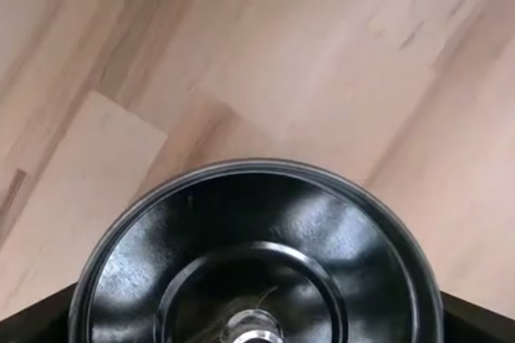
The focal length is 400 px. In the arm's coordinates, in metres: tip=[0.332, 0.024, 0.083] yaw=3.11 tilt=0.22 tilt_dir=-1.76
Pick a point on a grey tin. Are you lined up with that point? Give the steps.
Grey tin: at (254, 315)
Spot straight below the gripper: (248, 297)
Gap right in the picture ≈ -0.002 m
Gap up in the picture ≈ 0.004 m
Picture right, in the arm's axes = (cos(yaw), sin(yaw)) = (cos(3.11), sin(3.11)) = (-1.000, 0.032)
Picture up, in the arm's axes = (-sin(yaw), cos(yaw)) = (-0.032, -1.000)
Move = gap right × picture right + gap up × picture up = -0.002 × (-1.000, 0.032) + 0.004 × (-0.032, -1.000) = (0.002, -0.004) m
Target = tip + move = (0.332, 0.024) + (0.002, -0.004) = (0.334, 0.020) m
Length of the move = √(0.002² + (-0.004)²) = 0.004 m
Lined up (within 0.02 m)? 0.004 < 0.02, so yes
